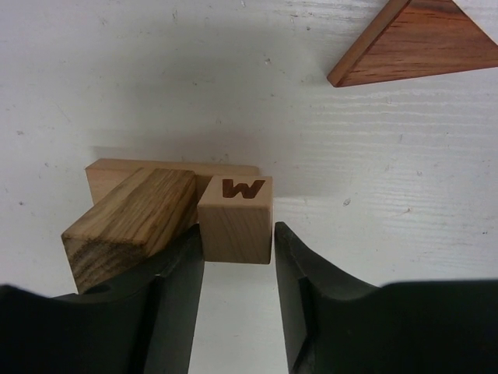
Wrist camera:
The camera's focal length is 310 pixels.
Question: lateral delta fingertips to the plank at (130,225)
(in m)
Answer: left 0.036 m

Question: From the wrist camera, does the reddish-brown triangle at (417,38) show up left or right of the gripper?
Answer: right

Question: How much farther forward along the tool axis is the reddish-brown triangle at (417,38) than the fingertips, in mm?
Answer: roughly 21 mm

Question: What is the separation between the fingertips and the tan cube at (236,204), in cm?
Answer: roughly 2.9 cm

